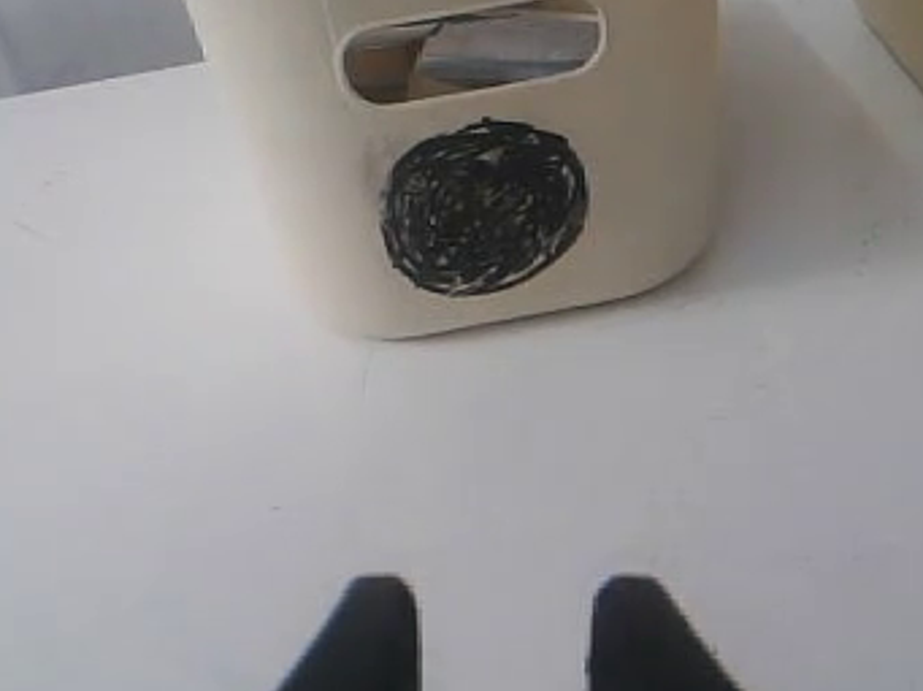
**Question:** How far should the jaws open to grab the scribbled circle at (485, 199), in cm? Digits only.
**Answer:** 6.9

**Question:** From this vantage point, how far off is the scribbled circle at (485, 199), in cm? Digits only.
**Answer:** 43.1

